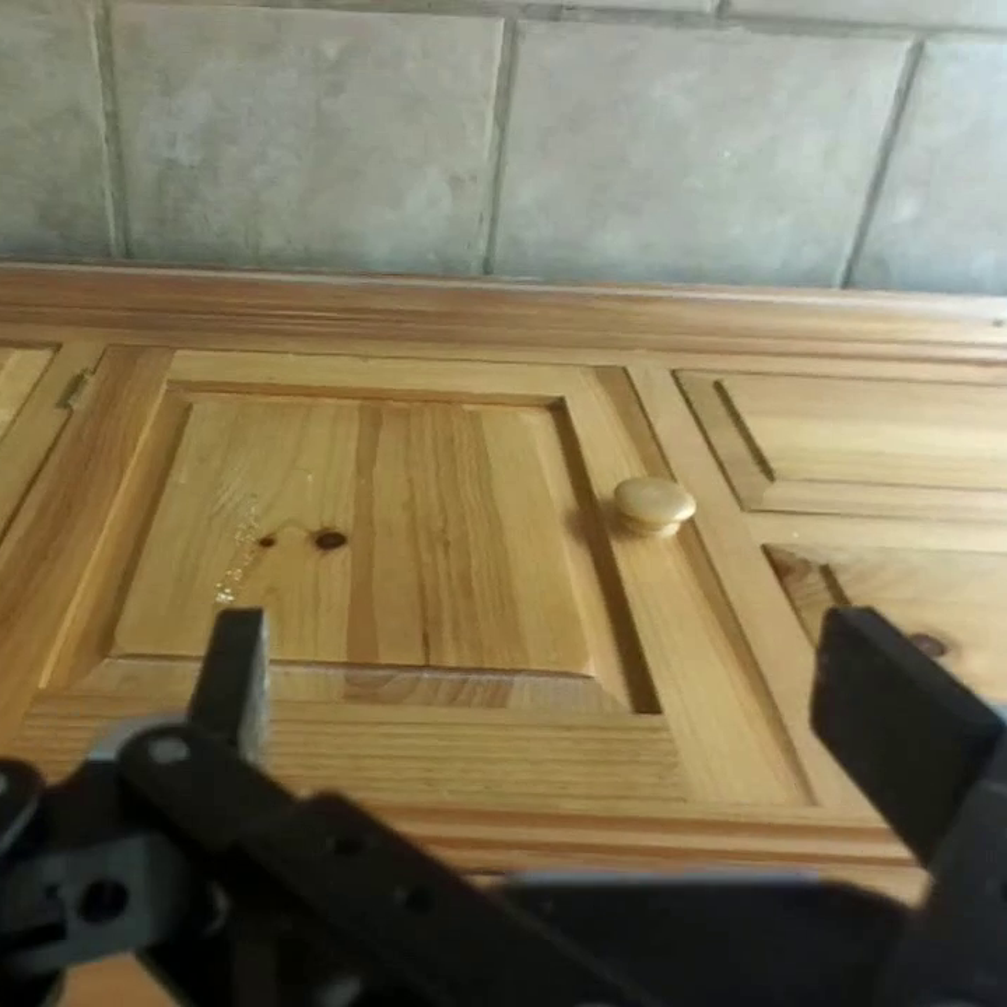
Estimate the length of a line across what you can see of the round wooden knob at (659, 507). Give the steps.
True size ~ 4.1 cm
Opposite edges: (630, 478), (679, 527)
Size in the image = sqrt((679 - 630)**2 + (527 - 478)**2) = 69 px
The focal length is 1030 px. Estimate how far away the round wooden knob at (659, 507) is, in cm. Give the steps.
Depth = focal length * true size / size in the image = 1030 * 4.1 / 69 = 61.2 cm
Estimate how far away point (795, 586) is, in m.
0.531
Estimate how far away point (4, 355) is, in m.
0.723
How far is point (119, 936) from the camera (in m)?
0.116
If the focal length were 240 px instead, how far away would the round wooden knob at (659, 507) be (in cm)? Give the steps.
Depth = focal length * true size / size in the image = 240 * 4.1 / 69 = 14.3 cm
